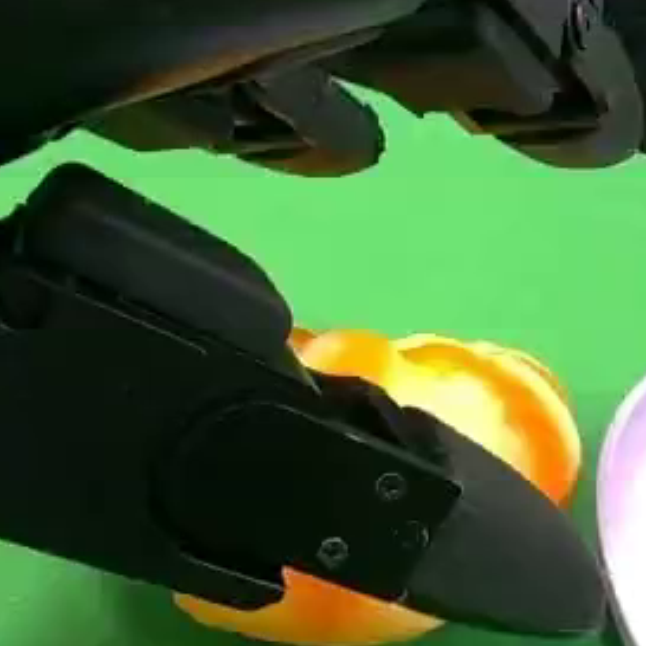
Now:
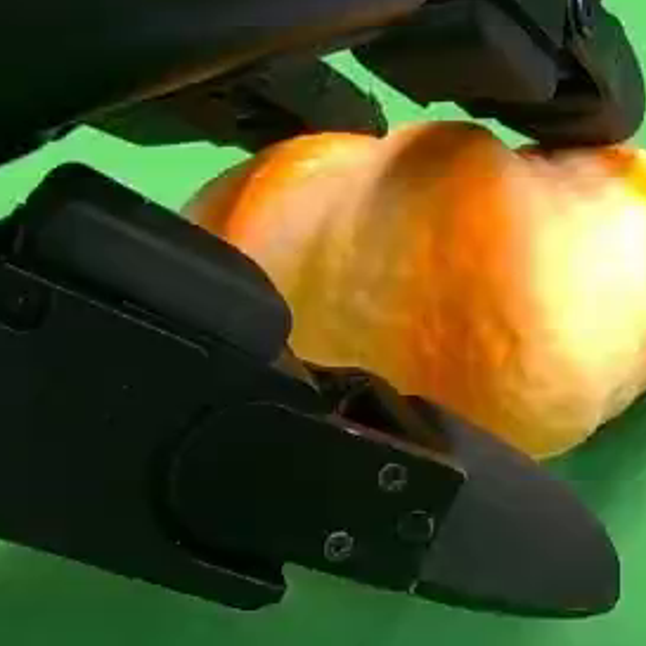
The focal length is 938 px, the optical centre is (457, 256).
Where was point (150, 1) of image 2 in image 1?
on the gripper
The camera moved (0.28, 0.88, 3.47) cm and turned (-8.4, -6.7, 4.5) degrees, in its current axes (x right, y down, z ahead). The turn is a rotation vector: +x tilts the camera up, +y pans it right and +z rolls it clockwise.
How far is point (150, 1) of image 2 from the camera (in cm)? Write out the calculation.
Match in image 1: it moves with the camera, so can't triangulate
Depth by eye ~ 6.5 cm
